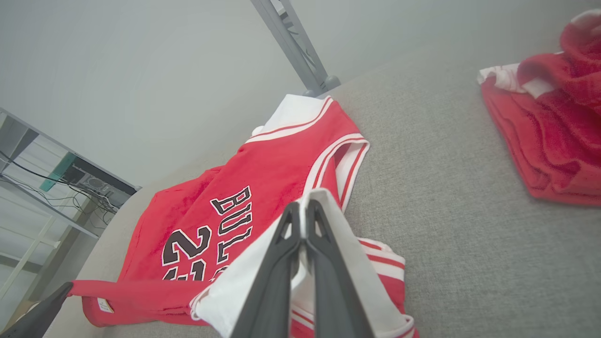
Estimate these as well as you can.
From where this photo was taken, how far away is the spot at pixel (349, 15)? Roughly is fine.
52cm
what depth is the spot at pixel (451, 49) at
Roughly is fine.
27cm
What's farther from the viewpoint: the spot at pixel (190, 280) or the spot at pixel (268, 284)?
The spot at pixel (190, 280)
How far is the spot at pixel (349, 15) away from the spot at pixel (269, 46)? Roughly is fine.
20cm
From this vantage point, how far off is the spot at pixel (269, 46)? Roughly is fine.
58cm
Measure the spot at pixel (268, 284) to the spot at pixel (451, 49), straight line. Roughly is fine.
34cm
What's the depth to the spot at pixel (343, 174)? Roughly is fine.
23cm
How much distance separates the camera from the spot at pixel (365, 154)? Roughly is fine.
23cm
